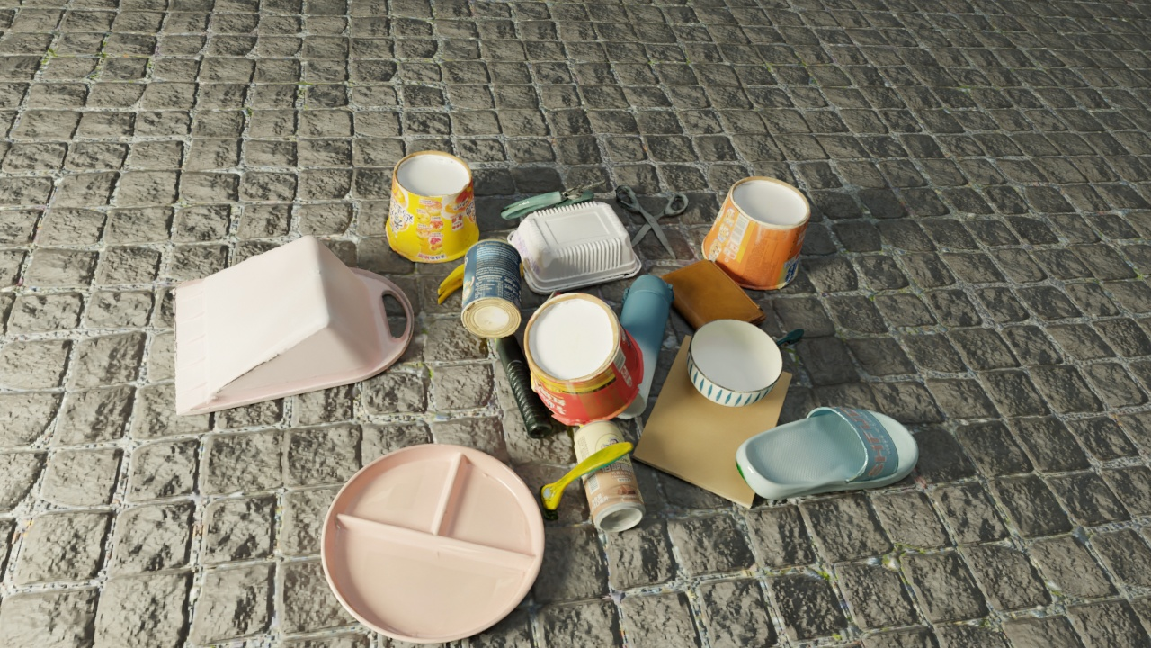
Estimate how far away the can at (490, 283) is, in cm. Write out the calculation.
Opposite edges: (491, 239), (490, 338)
Real size across the view ≈ 12.7 cm
Size in the image = √((491 - 490)² + (338 - 239)²) = 99 px
Focal length ≈ 830 px
Depth = focal length × real size / size in the image = 830 × 12.7 / 99 = 106.5 cm
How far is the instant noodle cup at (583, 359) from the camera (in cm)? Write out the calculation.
Opposite edges: (583, 293), (583, 425)
Real size across the view ≈ 15.1 cm
Size in the image = 425 - 293 = 132 px
Depth = focal length × real size / size in the image = 830 × 15.1 / 132 = 94.9 cm
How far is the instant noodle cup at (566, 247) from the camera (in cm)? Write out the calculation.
Opposite edges: (520, 258), (629, 234)
Real size across the view ≈ 16.2 cm
Size in the image = √((629 - 520)² + (258 - 234)²) = 112 px
Depth = focal length × real size / size in the image = 830 × 16.2 / 112 = 120.1 cm
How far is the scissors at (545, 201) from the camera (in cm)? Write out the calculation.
Opposite edges: (501, 213), (592, 191)
Real size across the view ≈ 13.9 cm
Size in the image = √((592 - 501)² + (213 - 191)²) = 94 px
Depth = focal length × real size / size in the image = 830 × 13.9 / 94 = 122.7 cm
